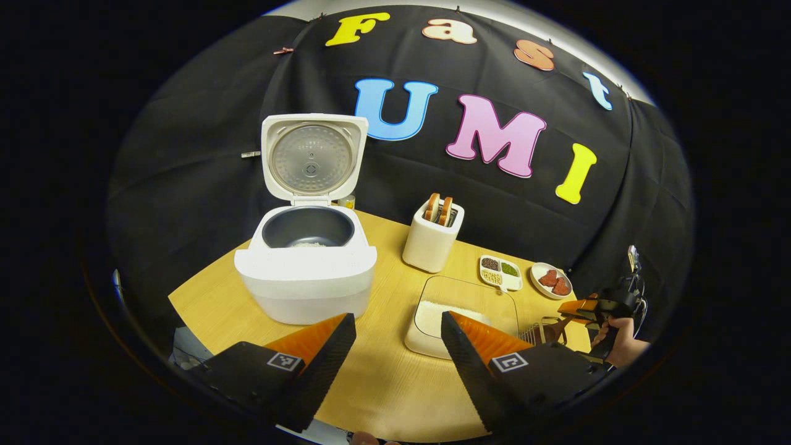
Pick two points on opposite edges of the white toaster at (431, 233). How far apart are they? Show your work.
Actual size ≈ 11.9 cm
Opposite edges: (410, 226), (453, 242)
Size in pixels = √((453 - 410)² + (242 - 226)²) = 46 px
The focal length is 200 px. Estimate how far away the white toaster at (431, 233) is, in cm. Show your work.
Distance from the camera = focal length · actual size / size in pixels = 200 · 11.9 / 46 = 51.7 cm
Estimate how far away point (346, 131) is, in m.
0.38
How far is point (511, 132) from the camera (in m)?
0.55
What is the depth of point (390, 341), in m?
0.33
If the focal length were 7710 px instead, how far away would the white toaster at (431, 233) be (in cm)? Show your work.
Distance from the camera = focal length · actual size / size in pixels = 7710 · 11.9 / 46 = 1994.5 cm
